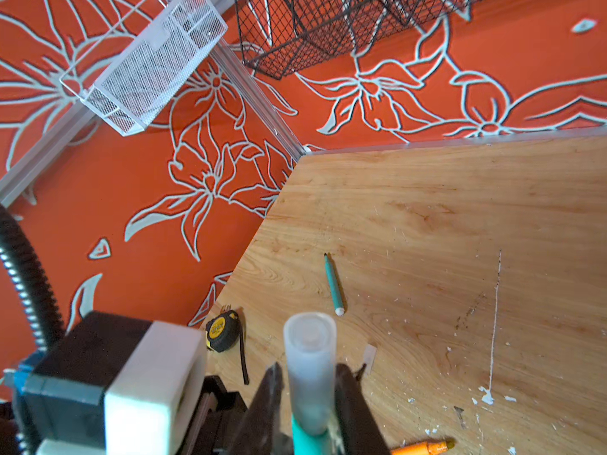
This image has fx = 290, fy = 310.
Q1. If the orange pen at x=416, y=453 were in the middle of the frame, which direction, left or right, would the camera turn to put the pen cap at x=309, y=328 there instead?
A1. left

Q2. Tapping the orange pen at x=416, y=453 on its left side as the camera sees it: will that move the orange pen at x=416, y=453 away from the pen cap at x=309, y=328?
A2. yes

